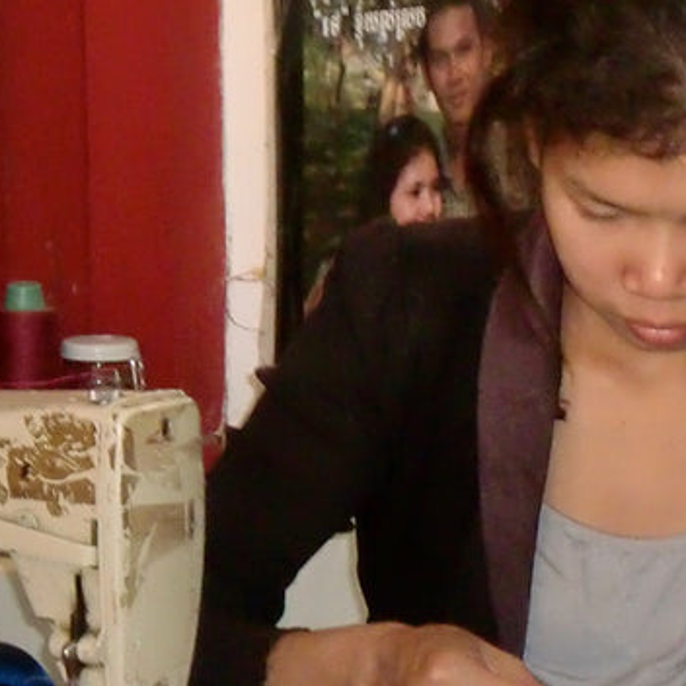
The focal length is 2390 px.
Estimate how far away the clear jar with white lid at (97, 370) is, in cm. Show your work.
Opposite edges: (62, 366), (144, 366)
True size ≈ 7.8 cm
Size in pixels = 144 − 62 = 82 px
Distance from the camera = focal length × true size / size in pixels = 2390 × 7.8 / 82 = 227.3 cm
